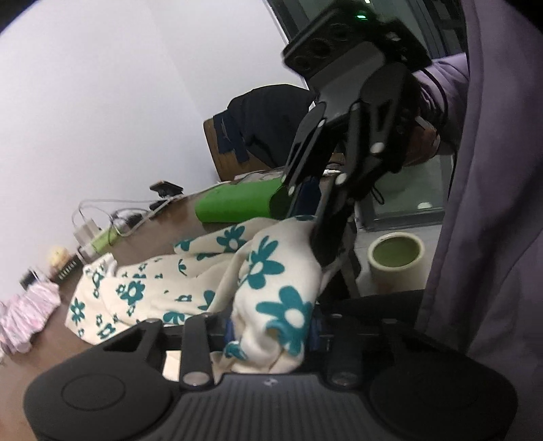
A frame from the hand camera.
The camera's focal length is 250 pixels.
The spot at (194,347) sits 8 cm from the camera.
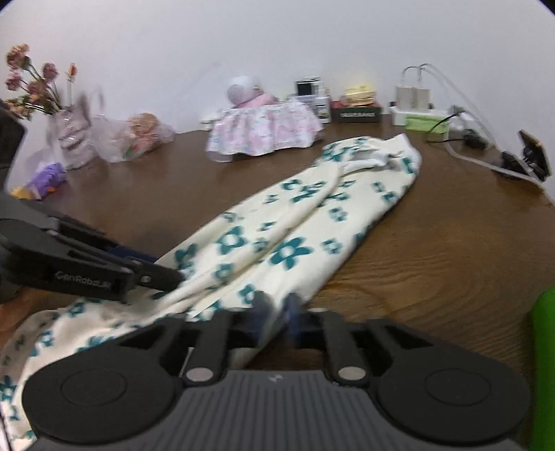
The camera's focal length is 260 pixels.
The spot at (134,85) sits 65 cm from the camera.
